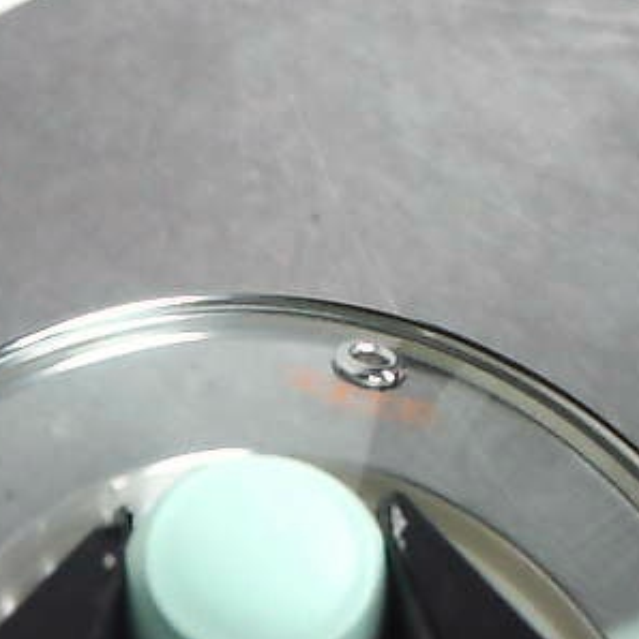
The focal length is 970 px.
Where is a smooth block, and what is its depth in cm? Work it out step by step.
Pixel: (258, 556)
Edge pixels: (129, 601), (382, 601)
Apparent size = 382 - 129 = 253 px
Real size: about 2.7 cm
Distance = focal length * real size / apparent size = 970 * 2.7 / 253 = 10.4 cm
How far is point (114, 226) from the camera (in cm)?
51.3
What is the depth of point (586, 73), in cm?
64.2
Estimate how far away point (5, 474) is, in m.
0.171
